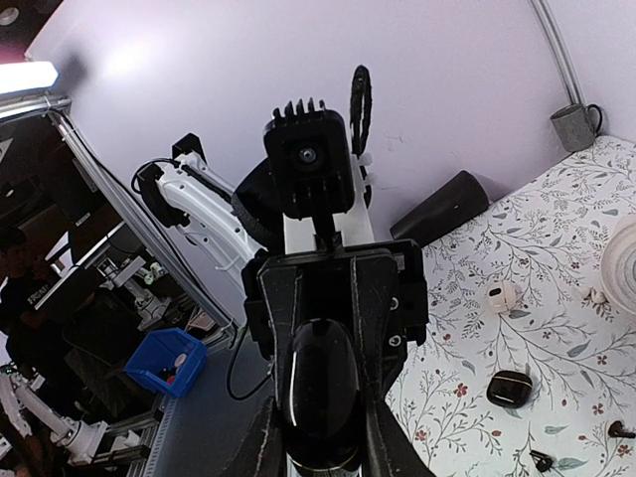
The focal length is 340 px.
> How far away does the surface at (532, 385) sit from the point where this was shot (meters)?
0.312 meters.
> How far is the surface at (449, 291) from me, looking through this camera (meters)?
0.537 meters.
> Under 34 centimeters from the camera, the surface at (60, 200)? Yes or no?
No.
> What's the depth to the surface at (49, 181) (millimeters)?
696 millimeters.
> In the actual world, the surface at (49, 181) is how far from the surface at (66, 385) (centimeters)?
230.5 centimeters.
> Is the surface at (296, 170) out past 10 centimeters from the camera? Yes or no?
Yes.
